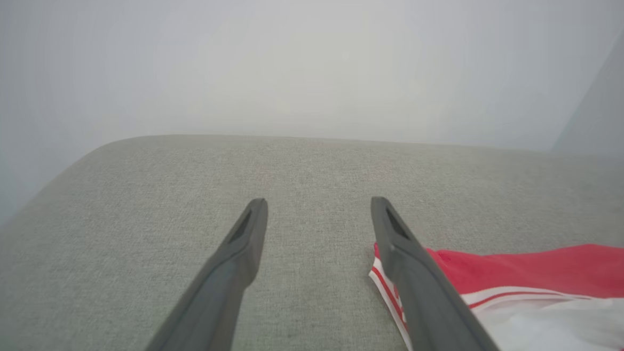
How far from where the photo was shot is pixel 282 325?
181 millimetres

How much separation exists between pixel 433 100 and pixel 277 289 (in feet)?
1.786

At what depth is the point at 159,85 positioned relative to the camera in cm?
53.7

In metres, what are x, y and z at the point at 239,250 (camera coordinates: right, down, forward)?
(-0.022, 0.023, 0.079)

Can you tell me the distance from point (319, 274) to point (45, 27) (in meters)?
0.659

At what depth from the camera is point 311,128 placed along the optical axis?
23.64 inches

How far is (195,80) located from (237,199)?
365 mm

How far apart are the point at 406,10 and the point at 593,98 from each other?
1.849ft

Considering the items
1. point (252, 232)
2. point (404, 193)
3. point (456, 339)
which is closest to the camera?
point (456, 339)

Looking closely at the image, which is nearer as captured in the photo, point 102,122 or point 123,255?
point 123,255

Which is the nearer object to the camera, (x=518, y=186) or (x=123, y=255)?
(x=123, y=255)

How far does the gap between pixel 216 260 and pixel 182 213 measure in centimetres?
21.7

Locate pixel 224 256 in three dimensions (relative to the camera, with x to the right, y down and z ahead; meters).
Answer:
(-0.025, 0.024, 0.077)

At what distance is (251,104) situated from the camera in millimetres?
565

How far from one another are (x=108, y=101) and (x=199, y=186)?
1.385 ft

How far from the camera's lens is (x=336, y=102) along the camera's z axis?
1.871 feet

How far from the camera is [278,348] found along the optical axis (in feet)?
0.555

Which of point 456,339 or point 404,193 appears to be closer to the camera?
point 456,339

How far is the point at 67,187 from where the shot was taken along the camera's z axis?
31.3 cm

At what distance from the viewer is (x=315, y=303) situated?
7.62 inches

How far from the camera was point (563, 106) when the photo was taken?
1.953ft

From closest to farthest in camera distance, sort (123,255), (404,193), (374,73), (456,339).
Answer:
(456,339) → (123,255) → (404,193) → (374,73)

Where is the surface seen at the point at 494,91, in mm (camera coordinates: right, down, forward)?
(414, -191, 568)
